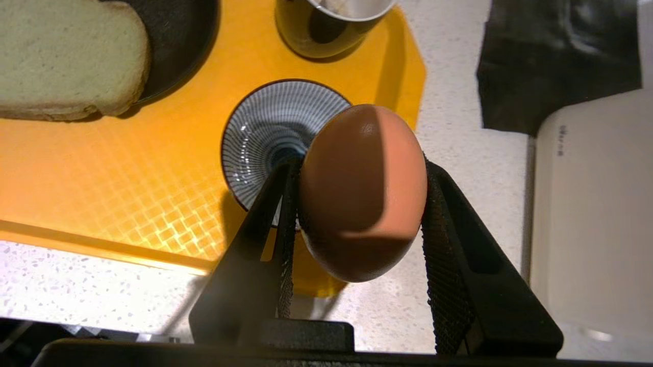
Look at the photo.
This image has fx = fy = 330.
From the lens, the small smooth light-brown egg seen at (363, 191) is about 9.9 cm away.
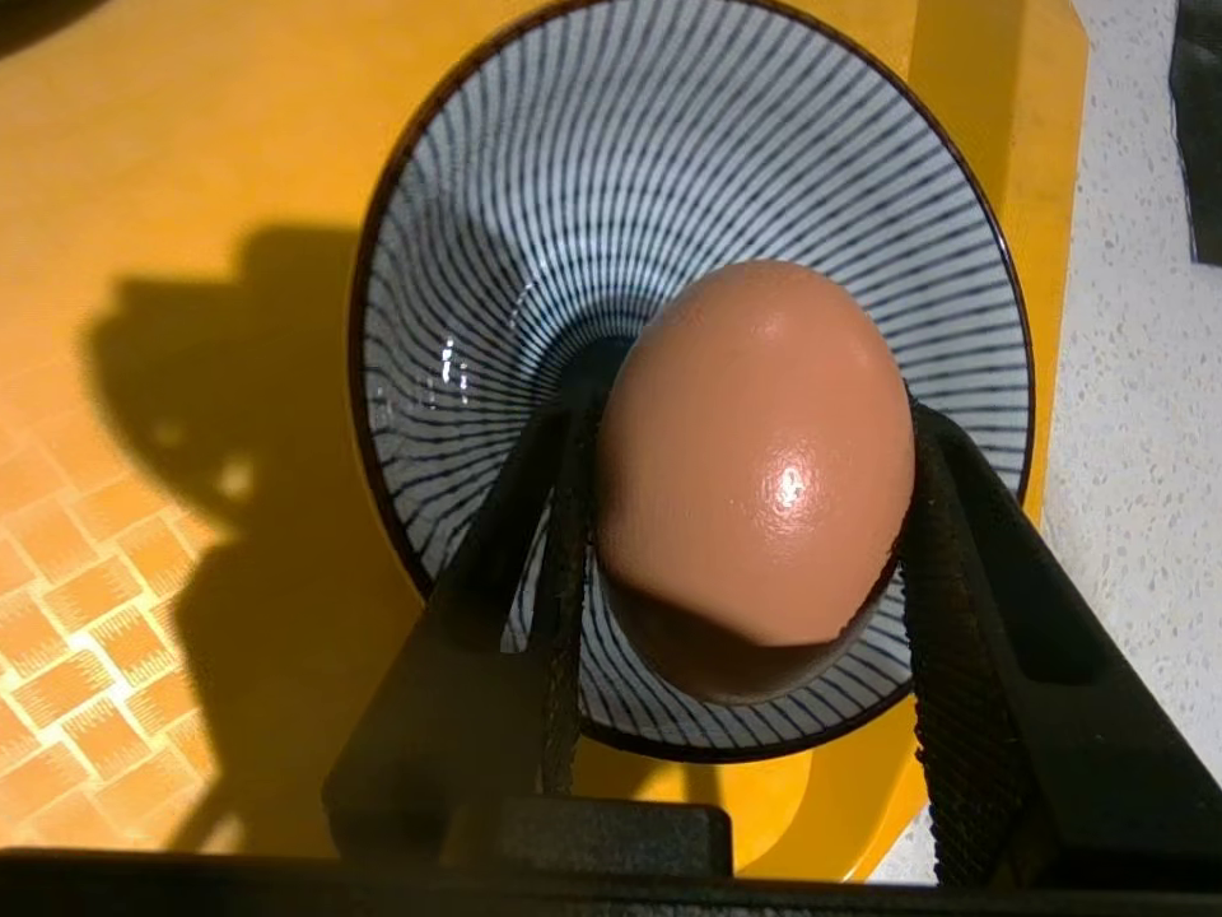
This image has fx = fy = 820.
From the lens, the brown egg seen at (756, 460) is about 10.1 cm away.
